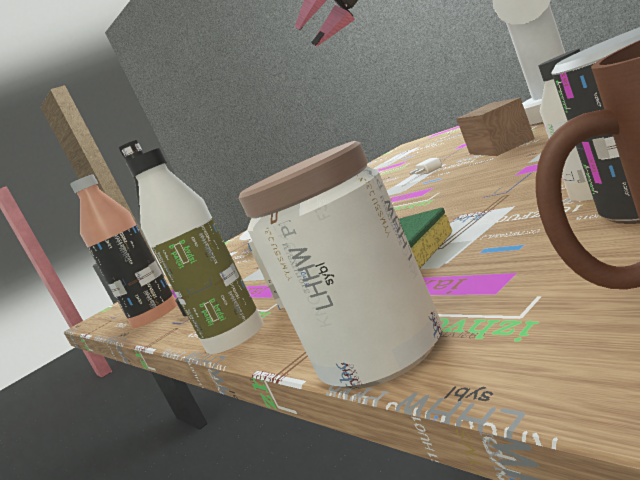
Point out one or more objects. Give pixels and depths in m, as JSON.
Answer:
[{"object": "charger", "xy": [427, 166], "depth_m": 0.813}, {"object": "jar", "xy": [343, 268], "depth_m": 0.259}]

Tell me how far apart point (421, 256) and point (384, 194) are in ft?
0.527

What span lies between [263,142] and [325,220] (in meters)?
4.051

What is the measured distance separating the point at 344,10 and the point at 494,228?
2.059ft

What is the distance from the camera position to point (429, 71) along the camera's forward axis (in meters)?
2.966

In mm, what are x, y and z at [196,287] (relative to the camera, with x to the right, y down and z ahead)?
(-101, 39, 425)

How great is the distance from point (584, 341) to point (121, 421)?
253.1 cm

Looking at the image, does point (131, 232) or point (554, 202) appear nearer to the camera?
point (554, 202)

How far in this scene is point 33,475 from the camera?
2251mm

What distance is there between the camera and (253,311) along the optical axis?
45.2 cm

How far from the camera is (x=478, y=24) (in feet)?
8.762

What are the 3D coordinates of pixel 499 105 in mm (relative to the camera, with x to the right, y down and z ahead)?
(251, -188, 727)

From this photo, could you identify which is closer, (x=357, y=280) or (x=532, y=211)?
(x=357, y=280)

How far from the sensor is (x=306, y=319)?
0.904 ft

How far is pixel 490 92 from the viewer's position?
9.138 feet

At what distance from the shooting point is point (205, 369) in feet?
1.416

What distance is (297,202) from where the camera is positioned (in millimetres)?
256

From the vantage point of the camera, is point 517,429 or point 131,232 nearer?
point 517,429
